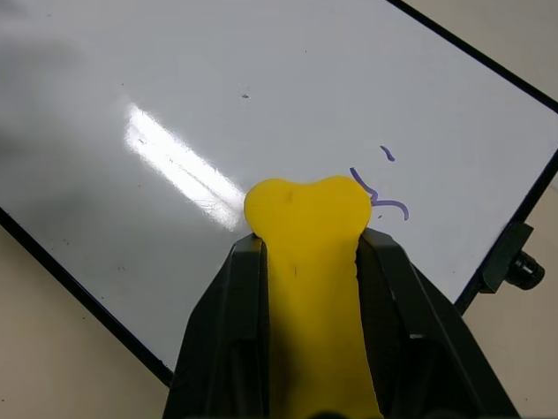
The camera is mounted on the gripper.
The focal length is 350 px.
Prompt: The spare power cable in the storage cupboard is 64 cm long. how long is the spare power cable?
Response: The spare power cable is 64 cm long.

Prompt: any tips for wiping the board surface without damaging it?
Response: Wipe flat with light pressure

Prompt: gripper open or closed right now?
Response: Closed on something yellow

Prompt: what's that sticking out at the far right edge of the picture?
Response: A black knob

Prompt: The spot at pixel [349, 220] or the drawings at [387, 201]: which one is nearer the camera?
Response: The spot at pixel [349, 220].

